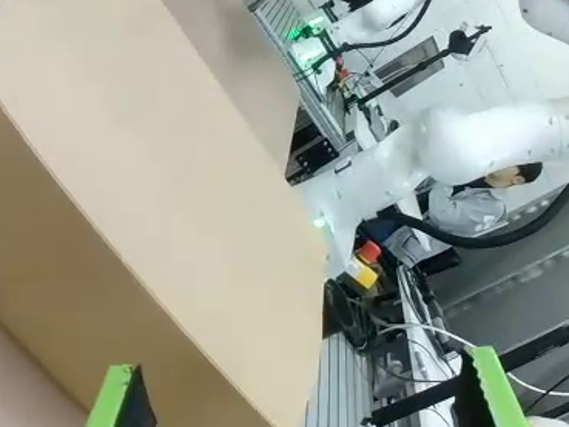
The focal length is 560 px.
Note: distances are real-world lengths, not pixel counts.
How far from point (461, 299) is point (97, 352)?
3.833 meters

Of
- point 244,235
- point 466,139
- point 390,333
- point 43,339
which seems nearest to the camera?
point 43,339

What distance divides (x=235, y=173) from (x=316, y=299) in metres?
0.099

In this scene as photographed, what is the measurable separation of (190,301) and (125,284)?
3.3cm

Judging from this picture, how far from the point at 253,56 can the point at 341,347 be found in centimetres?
54.6

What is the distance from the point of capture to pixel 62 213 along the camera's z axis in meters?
0.206

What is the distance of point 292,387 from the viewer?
0.280m

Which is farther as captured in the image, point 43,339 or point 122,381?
point 43,339

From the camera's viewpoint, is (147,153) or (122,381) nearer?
(122,381)

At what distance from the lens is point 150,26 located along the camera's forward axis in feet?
1.085

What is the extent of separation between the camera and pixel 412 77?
2736mm

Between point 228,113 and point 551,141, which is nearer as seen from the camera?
point 228,113

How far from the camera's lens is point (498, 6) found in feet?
10.080

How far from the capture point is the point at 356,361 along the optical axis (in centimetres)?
105.4

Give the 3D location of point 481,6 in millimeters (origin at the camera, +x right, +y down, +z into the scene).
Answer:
(1191, -1257, 3088)

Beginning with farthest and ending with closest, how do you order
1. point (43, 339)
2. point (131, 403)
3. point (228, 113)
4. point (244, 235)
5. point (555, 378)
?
point (555, 378) → point (228, 113) → point (244, 235) → point (43, 339) → point (131, 403)

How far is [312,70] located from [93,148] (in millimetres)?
1851

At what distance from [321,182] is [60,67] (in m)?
0.776

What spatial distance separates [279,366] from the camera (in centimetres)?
28.0

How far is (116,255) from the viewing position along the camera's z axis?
0.694 feet

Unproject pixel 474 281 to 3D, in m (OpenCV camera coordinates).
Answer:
(1.355, 0.483, 3.816)

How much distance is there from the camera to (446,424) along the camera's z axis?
1015mm

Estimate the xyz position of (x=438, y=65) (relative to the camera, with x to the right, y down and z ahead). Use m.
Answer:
(0.762, -0.736, 2.635)
